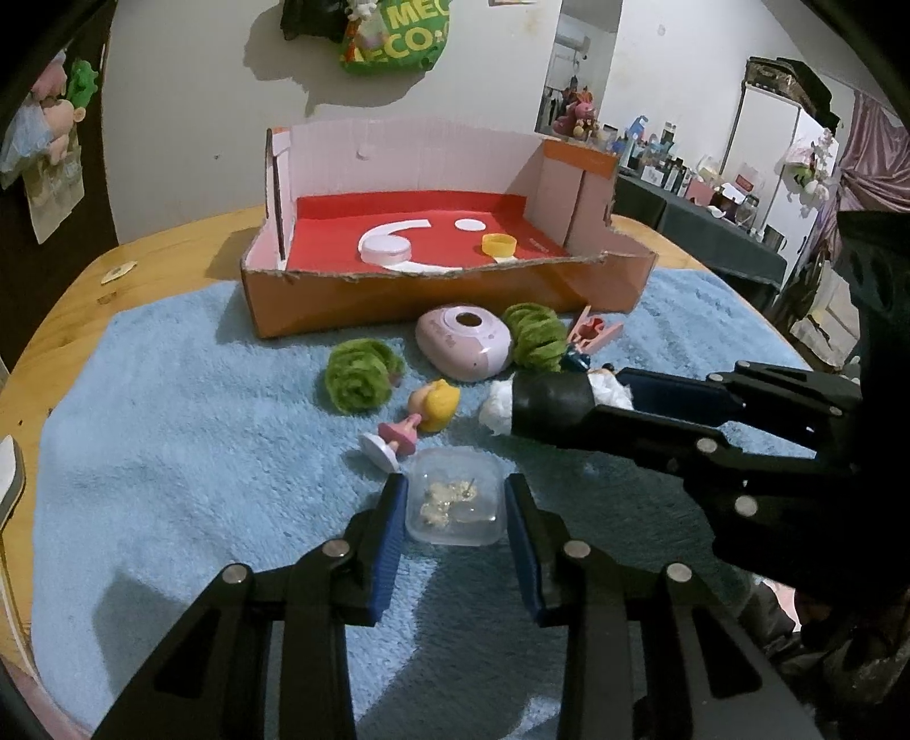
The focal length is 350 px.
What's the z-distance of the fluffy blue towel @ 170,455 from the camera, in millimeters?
120
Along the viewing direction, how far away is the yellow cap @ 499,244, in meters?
0.281
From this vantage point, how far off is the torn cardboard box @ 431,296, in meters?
0.183
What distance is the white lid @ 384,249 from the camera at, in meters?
0.246
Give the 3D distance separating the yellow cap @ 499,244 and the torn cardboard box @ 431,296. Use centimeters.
13.5
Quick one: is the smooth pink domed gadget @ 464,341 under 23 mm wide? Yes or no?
No
